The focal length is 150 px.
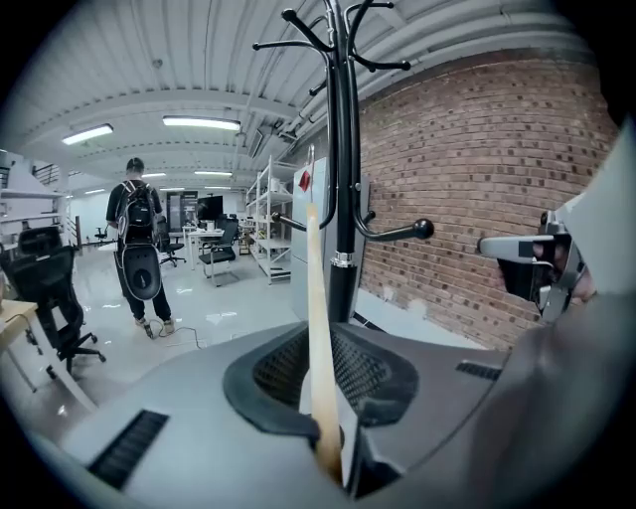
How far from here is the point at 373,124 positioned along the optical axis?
4.043 feet

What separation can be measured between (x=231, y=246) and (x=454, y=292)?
270.8cm

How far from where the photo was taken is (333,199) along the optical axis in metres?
0.238

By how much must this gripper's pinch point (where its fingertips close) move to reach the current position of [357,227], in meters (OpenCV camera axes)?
(0.051, -0.092, 0.106)

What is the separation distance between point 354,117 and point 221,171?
542.2 centimetres

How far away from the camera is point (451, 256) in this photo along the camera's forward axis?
839mm

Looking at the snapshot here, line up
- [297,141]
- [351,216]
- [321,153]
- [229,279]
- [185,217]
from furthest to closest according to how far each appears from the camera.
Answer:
[185,217] → [297,141] → [229,279] → [321,153] → [351,216]

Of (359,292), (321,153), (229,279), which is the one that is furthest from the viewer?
(229,279)

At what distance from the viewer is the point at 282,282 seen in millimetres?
2406

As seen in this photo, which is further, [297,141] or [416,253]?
[297,141]

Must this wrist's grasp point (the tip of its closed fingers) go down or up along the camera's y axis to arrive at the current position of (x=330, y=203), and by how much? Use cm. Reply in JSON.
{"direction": "up", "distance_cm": 13.7}

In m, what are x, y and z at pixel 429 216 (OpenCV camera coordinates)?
(0.839, -0.276, 0.950)

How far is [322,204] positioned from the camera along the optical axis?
3.488 ft

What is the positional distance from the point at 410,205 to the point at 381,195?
0.316 metres

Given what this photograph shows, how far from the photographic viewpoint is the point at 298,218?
137.8 centimetres

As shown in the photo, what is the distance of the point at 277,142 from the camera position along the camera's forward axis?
2556mm

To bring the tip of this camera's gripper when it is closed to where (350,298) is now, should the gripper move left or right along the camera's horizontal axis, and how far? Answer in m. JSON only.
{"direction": "right", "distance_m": 0.053}

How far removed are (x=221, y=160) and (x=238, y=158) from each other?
0.590 m

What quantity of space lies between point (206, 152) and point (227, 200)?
5.222 feet

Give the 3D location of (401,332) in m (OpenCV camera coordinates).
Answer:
(0.773, 0.729, 1.170)

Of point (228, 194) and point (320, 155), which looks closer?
point (320, 155)

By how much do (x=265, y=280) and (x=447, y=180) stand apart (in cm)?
262.8

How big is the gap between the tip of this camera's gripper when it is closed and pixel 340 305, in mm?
167

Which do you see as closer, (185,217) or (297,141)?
(297,141)

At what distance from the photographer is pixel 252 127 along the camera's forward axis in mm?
2353

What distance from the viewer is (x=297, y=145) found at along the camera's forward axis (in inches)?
106.66

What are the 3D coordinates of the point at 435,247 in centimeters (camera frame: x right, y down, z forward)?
(86.9, -4.4, 93.3)
